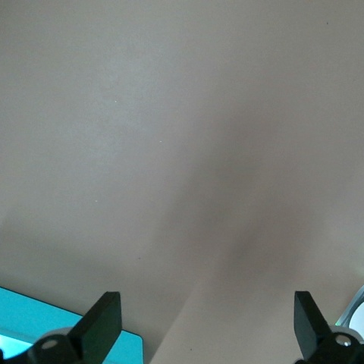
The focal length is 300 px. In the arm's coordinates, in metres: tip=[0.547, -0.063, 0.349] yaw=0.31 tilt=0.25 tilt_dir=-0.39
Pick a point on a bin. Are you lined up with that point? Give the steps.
Bin: pixel (27, 322)
Where the gripper would land: (181, 172)
Gap right in the image ≈ -0.248 m
Gap up in the image ≈ -0.206 m
Image right, in the arm's axes = (cos(yaw), sin(yaw)) = (cos(0.31), sin(0.31)) = (0.952, 0.305)
Image up, in the arm's axes = (-sin(yaw), cos(yaw)) = (-0.305, 0.952)
Move = gap right · image right + gap up · image up = -0.248 · (0.952, 0.305) + (-0.206) · (-0.305, 0.952) = (-0.173, -0.272) m
New position = tip + move = (0.547, -0.063) + (-0.173, -0.272) = (0.374, -0.335) m
Length of the move = √((-0.173)² + (-0.272)²) = 0.322 m
Lined up (within 0.02 m)? 0.322 ≥ 0.02, so no
